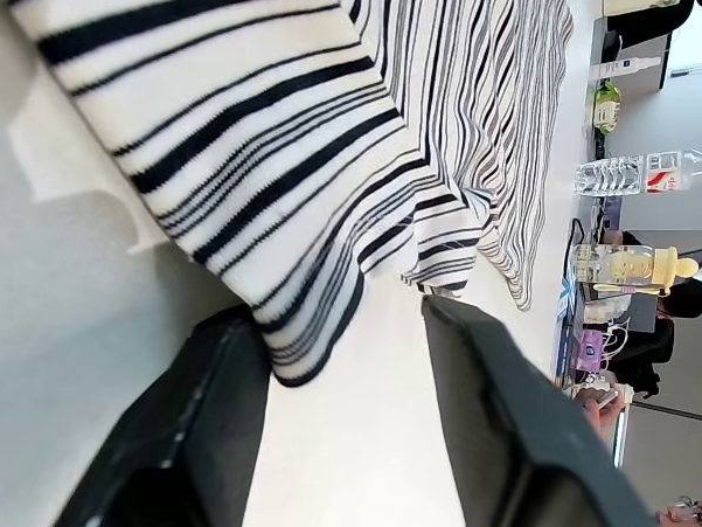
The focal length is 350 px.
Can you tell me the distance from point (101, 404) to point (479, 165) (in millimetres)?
195

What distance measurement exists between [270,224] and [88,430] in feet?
0.181

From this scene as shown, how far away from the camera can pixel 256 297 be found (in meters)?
0.074

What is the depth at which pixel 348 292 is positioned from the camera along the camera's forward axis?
0.089m

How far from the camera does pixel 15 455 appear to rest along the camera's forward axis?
0.062 metres

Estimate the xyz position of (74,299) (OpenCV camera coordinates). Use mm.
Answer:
(-53, 7, 68)

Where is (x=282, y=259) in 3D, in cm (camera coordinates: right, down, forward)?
(-1.5, -0.1, 7.7)

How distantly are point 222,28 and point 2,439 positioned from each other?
8.5 centimetres

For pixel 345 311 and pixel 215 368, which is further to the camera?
pixel 345 311

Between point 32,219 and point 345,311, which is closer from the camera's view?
point 32,219

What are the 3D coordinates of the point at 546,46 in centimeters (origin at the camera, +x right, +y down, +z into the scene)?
(16.5, -18.4, 31.0)

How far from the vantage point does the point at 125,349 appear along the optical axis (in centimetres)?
7.3

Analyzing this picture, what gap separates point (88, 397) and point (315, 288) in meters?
0.050

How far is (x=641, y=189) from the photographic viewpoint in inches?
27.38

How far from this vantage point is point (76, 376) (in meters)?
0.068

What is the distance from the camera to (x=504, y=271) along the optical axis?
0.279 metres

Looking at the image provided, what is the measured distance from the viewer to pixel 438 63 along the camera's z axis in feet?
0.505

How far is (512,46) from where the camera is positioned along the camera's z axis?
0.769ft

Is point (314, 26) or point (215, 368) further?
point (314, 26)

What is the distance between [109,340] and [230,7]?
0.070 meters
